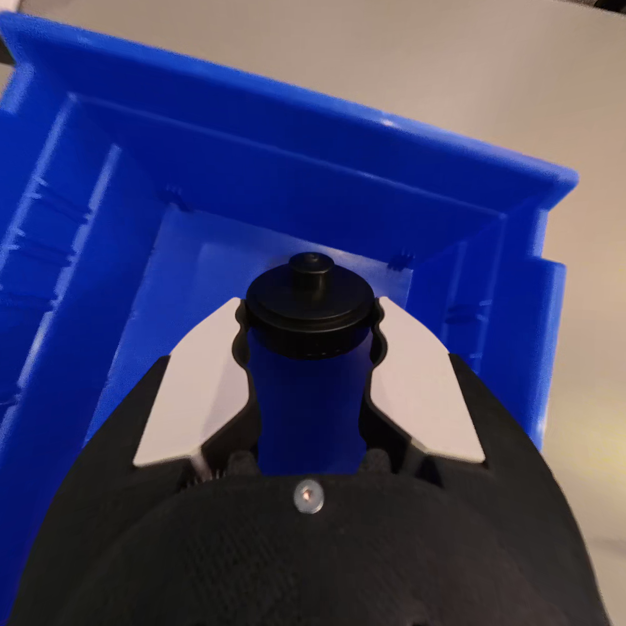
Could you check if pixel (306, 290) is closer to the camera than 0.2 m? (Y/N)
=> Y
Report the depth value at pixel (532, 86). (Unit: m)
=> 0.216 m
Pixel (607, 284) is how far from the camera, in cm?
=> 20.0 cm
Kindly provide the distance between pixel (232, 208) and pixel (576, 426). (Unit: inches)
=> 11.2 in
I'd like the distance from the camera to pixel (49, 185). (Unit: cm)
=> 11.4 cm
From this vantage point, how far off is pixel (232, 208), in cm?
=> 17.4 cm
